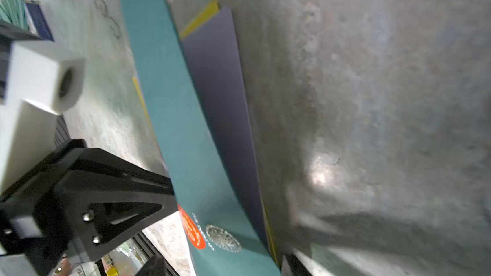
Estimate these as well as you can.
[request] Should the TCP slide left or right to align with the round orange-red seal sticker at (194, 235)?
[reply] Left.
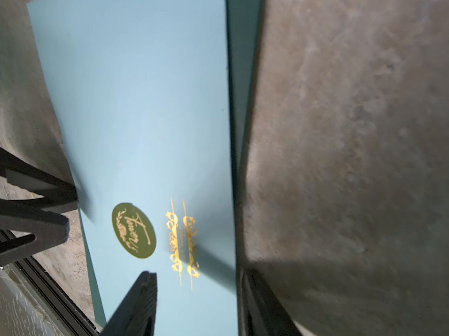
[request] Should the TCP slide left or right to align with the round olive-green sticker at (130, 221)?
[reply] Left.
